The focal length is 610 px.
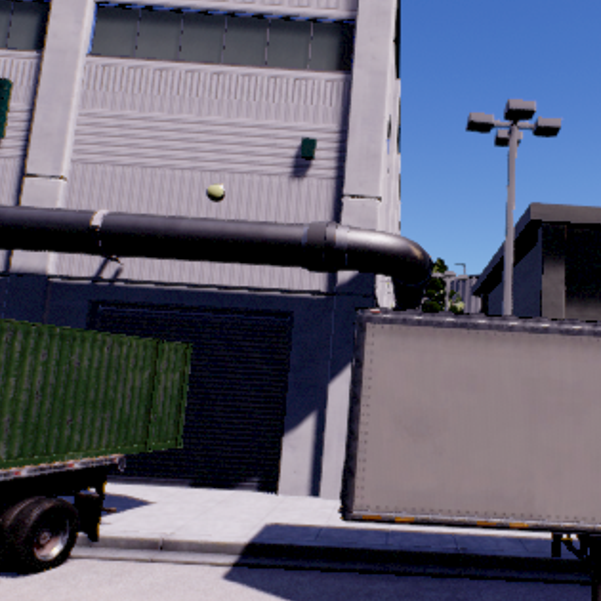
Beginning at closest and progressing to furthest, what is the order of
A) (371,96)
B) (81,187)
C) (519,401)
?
(519,401) < (371,96) < (81,187)

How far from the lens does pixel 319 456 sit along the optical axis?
49.2 feet

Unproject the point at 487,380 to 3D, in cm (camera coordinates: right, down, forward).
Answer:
(258, 110, 802)

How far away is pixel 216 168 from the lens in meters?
16.5

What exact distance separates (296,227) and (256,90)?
4.54 metres

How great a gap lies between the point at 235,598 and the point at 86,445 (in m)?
3.94

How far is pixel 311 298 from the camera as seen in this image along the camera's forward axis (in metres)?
15.6

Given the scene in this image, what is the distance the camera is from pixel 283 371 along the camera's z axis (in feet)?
51.6

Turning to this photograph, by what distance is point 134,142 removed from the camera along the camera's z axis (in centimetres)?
1693

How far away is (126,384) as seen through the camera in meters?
12.1

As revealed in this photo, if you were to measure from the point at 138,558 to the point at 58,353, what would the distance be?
3490mm

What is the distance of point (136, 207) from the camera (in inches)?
656

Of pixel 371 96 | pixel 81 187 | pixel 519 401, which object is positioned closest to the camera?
pixel 519 401

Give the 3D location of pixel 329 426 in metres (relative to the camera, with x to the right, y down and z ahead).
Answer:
(0.80, 3.03, 14.86)

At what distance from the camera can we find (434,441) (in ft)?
26.4

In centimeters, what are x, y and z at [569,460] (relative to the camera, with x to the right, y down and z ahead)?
(363, 217, 769)

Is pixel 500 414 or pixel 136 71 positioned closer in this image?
pixel 500 414

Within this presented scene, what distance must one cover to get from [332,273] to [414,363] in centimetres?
754

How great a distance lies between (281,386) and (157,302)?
12.2ft

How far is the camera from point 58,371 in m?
10.6

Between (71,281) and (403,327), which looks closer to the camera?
(403,327)

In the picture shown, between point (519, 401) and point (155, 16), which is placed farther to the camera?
point (155, 16)

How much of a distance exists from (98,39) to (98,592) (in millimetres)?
14164
